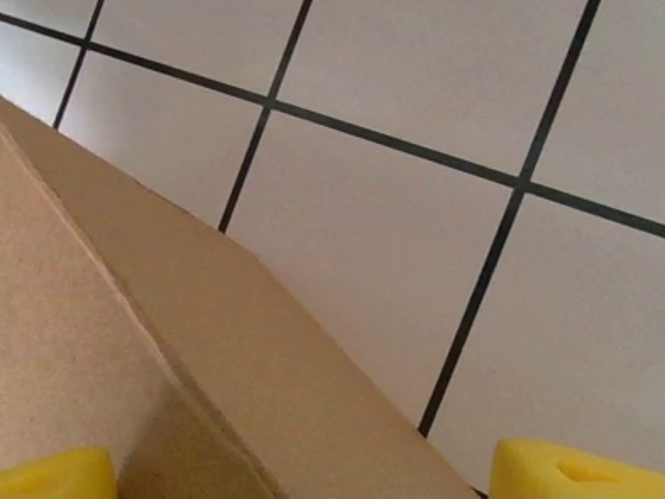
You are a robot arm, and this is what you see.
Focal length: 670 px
Q: Along the viewing direction, how far away is the spot at pixel (181, 374)? [centimeters] Just the number.
A: 9.5
Q: What's the spatial distance between the spot at pixel (542, 383) and the spot at pixel (181, 374)? [centimeters] Just the number.
A: 15.4
Q: Looking at this photo, what's the depth of the spot at pixel (351, 234)? [centimeters] Just the number.
A: 24.3
Q: How far does the camera sit from the spot at pixel (542, 383)? [centimeters] Just the number.
A: 21.8
Q: If I'm looking through this camera, how far away is the spot at pixel (142, 144)? [centimeters] Just the number.
A: 27.7
Q: Estimate how far from the lens the spot at pixel (420, 484) is. [centimeters] Just the number.
A: 16.5
Q: what depth is the spot at pixel (286, 472) at
[centimeters] Just the number.
A: 9.6
